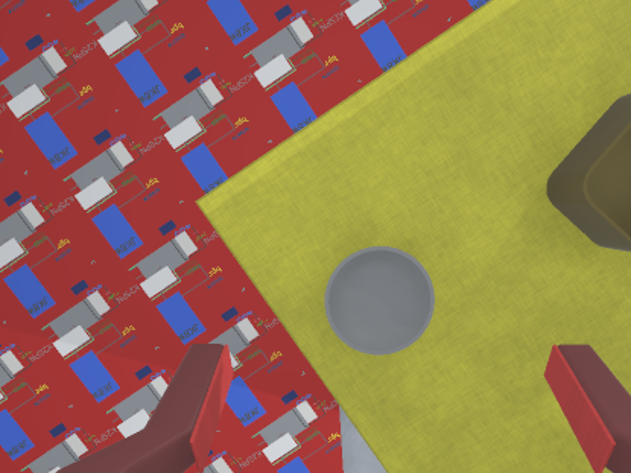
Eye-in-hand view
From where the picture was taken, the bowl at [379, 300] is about 32.0 cm away.
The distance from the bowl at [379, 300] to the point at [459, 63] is 18.7 cm.
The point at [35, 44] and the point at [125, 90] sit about 23.0 cm from each other.
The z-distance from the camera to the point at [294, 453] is 111.9 cm.
